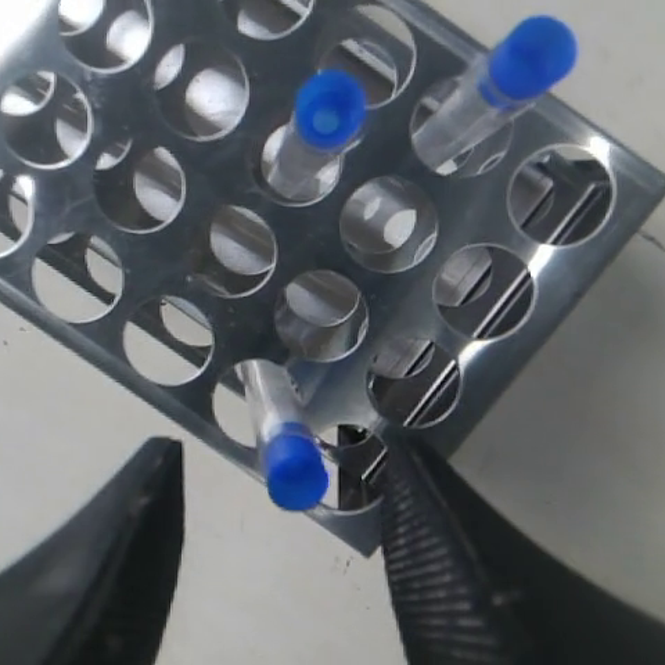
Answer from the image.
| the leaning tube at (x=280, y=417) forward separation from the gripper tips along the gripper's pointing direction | 1.9 cm |
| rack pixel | (x=15, y=265) |
